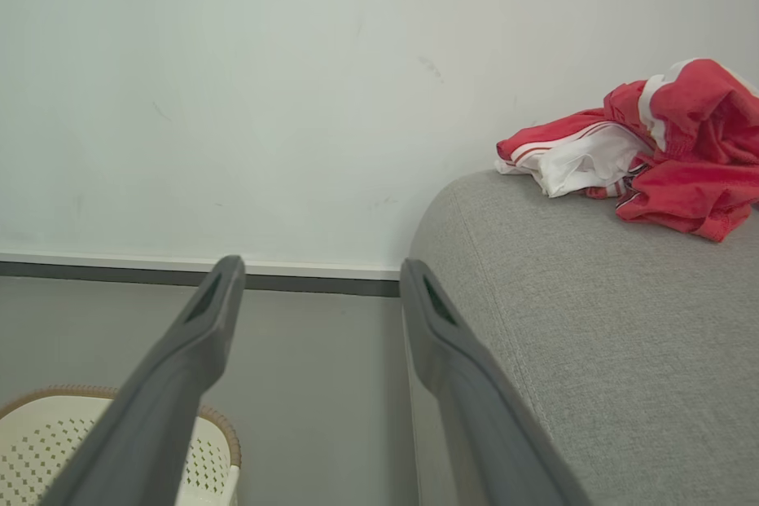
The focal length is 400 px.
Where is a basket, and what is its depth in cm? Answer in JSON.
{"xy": [32, 433], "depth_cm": 45.8}
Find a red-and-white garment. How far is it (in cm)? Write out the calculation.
Location: (684, 150)
Edges: (628, 84), (685, 231)
Apparent size = √((685 − 628)² + (231 − 84)²) = 158 px
Physical size ≈ 12.7 cm
Depth = focal length × physical size ÷ apparent size = 400 × 12.7 ÷ 158 = 32.2 cm
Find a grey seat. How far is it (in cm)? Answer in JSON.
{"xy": [663, 336], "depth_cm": 23.5}
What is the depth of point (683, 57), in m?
0.511
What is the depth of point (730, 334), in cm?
22.5
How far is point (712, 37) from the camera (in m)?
0.492
